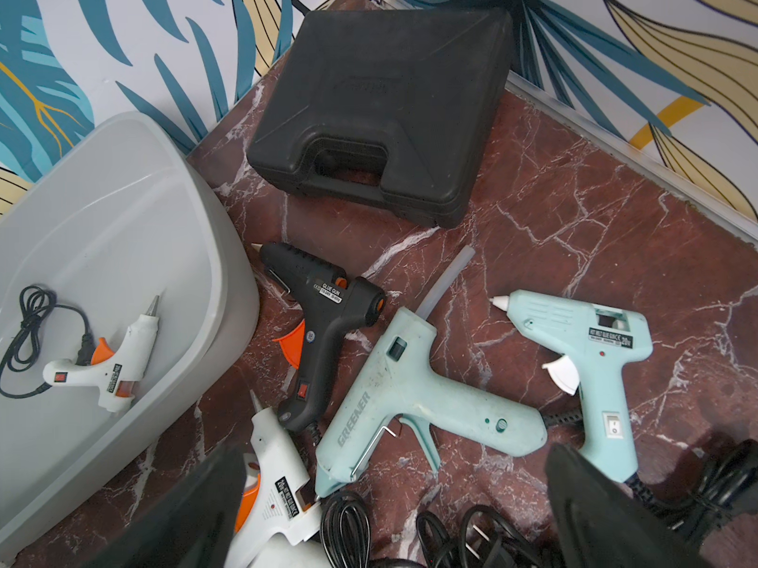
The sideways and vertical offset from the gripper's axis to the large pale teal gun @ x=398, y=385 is 3 millimeters to the right and 101 millimeters down.
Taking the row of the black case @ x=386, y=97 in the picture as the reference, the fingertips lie below it.
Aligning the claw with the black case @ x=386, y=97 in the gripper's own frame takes 9 millimeters to the left and 96 millimeters up.
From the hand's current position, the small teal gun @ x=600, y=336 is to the right.
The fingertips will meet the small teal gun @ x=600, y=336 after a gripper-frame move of 153 millimeters to the right, 53 millimeters down and 134 millimeters forward.
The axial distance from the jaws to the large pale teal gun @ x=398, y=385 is 135 millimeters.
